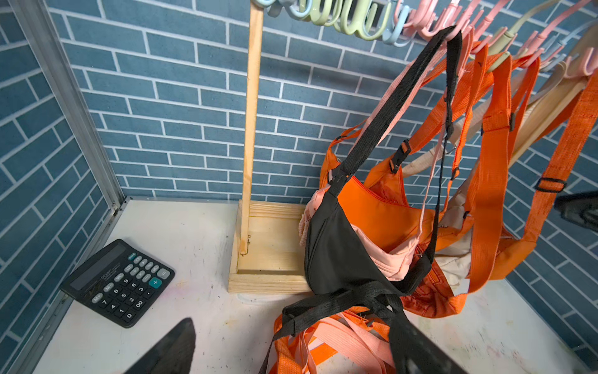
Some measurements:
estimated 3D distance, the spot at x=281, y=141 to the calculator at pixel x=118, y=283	471 mm
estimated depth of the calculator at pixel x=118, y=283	406 mm
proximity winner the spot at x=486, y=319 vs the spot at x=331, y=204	The spot at x=331, y=204
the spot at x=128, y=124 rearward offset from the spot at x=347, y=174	141 mm
